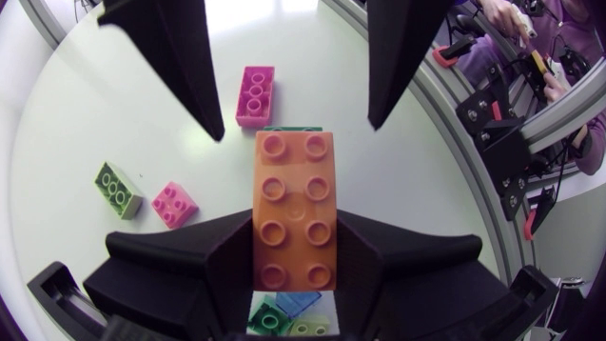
- Euclidean distance the large orange brick at (294, 205) to point (431, 207): 19.2 centimetres
- which farther point (283, 197) or point (351, 177): point (351, 177)
- the large orange brick at (294, 205) depth from viewpoint: 7.7 centimetres
- distance point (143, 229) to point (283, 197): 18.6 centimetres
- camera-to-point (431, 207) distance: 20.3 centimetres
- sensor-to-point (284, 141) distance: 8.0 centimetres
- distance camera to point (143, 229): 17.0 centimetres
